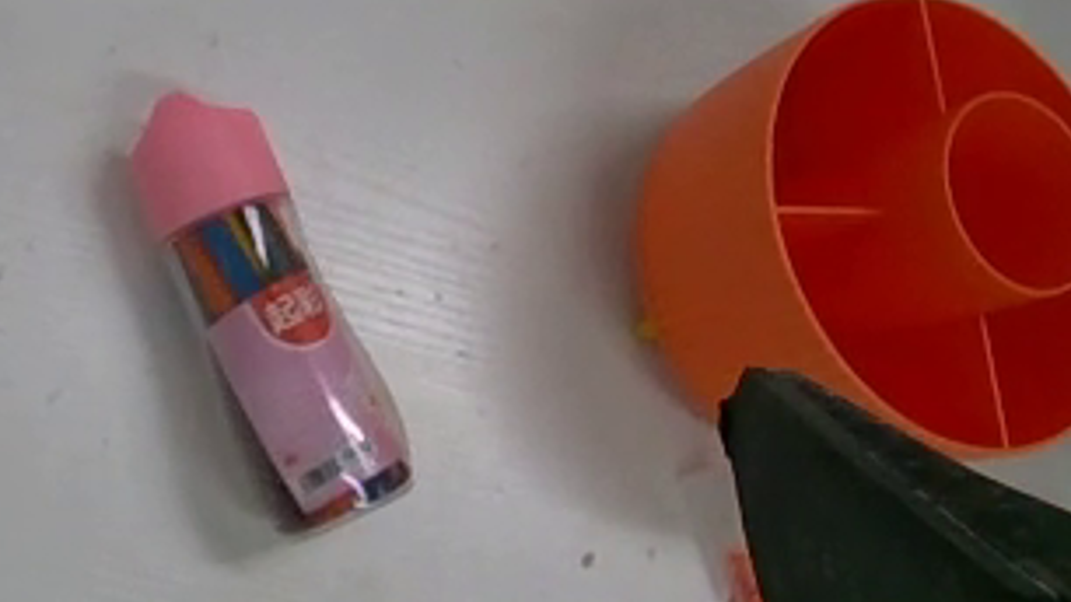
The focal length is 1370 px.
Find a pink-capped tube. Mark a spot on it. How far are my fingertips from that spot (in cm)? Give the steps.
Where the fingertips would meet: pixel (319, 397), depth ≈ 14.9 cm
Pink-capped tube: pixel (313, 400), depth ≈ 38.1 cm
Ahead = object depth - fingertip depth = 38.1 - 14.9 = 23.2 cm
Right of the fingertips ≈ -1.1 cm
Down from the fingertips ≈ 2.6 cm
Total distance = √(ahead² + right² + down²) = √(23.2² + (-1.1)² + 2.6²) = 23.4 cm
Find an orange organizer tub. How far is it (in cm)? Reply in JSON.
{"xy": [880, 218], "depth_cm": 39.8}
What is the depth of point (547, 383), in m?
0.453
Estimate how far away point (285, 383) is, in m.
0.382
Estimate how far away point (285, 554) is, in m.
0.406
